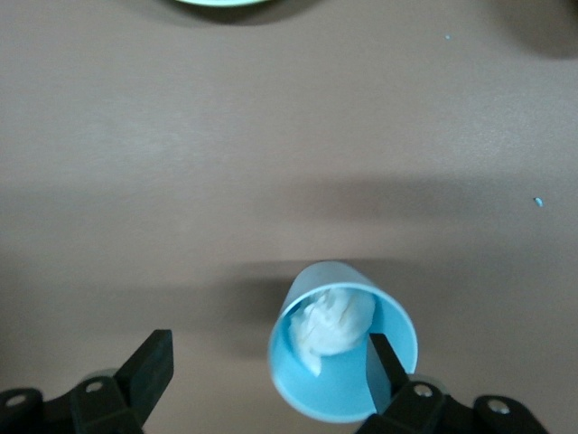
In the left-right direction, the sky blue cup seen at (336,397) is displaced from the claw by 0.04 m to the right.
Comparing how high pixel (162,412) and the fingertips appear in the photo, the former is lower.
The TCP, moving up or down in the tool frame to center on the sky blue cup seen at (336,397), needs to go 0.05 m down.
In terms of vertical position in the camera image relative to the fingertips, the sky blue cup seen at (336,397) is further down.
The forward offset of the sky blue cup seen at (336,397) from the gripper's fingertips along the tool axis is 0.04 m.
